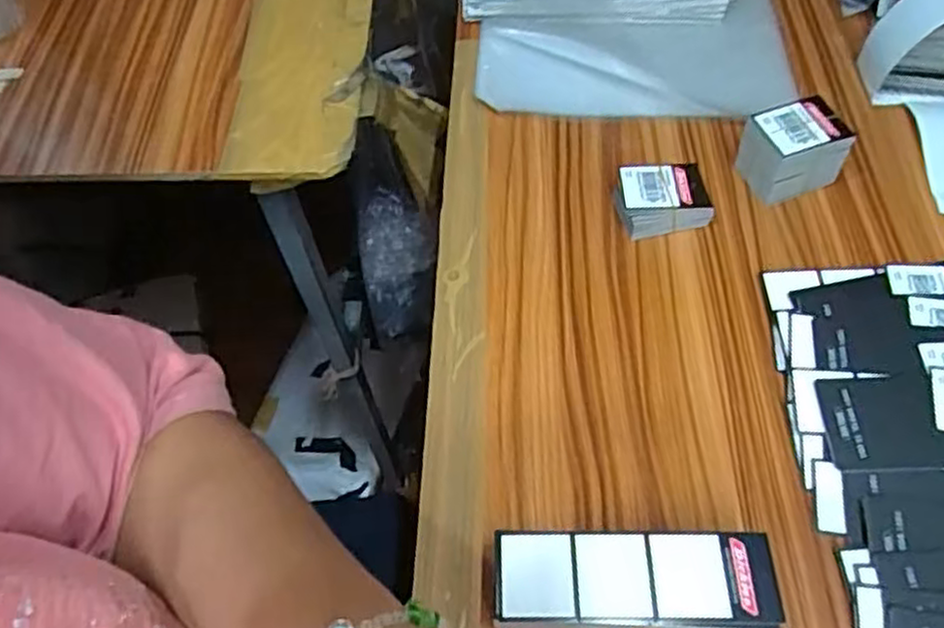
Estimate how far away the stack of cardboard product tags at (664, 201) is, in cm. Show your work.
Endpoints: (614, 202), (712, 202)
True size ≈ 6.2 cm
Size in the image = 712 - 614 = 98 px
Focal length ≈ 730 px
Depth = focal length · true size / size in the image = 730 · 6.2 / 98 = 46.2 cm
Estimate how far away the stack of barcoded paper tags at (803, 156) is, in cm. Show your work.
Endpoints: (737, 170), (851, 129)
True size ≈ 7.7 cm
Size in the image = √((851 - 737)² + (170 - 129)²) = 121 px
Depth = focal length · true size / size in the image = 730 · 7.7 / 121 = 46.5 cm
